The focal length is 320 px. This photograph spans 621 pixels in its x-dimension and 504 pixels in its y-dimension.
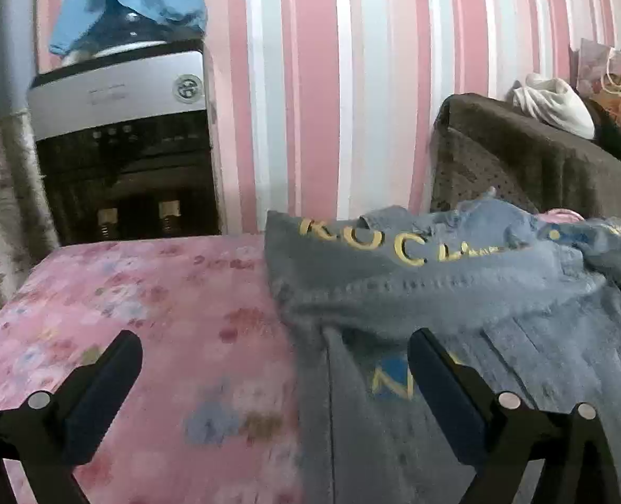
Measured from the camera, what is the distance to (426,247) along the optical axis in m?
0.355

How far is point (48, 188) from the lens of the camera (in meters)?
0.465

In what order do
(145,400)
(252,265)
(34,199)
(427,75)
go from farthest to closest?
(427,75) > (34,199) > (252,265) > (145,400)

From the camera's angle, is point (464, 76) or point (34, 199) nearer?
point (34, 199)

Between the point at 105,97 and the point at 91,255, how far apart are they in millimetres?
271

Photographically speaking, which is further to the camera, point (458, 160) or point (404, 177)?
point (404, 177)

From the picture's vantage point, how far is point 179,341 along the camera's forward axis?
26.7 centimetres

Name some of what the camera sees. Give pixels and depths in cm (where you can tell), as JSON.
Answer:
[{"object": "pink floral cover", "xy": [146, 326], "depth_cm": 27.8}, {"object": "water dispenser", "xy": [125, 158]}, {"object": "denim jacket", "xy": [509, 336], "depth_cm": 25.8}, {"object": "striped wall", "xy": [325, 62], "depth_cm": 75.9}]

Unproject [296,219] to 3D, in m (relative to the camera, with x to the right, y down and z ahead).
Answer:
(-0.016, -0.036, 0.358)

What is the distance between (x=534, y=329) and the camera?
263 mm

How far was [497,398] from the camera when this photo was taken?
6.9 cm

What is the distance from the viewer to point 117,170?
1.634 ft

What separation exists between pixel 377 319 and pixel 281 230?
0.150m

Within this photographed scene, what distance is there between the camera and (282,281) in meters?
0.322

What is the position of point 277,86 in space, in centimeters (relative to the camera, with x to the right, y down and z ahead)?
(-7.8, -43.3, 76.9)

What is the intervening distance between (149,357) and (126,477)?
4.56 inches

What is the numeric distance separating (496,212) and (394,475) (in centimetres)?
37.8

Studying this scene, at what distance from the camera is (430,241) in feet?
1.198
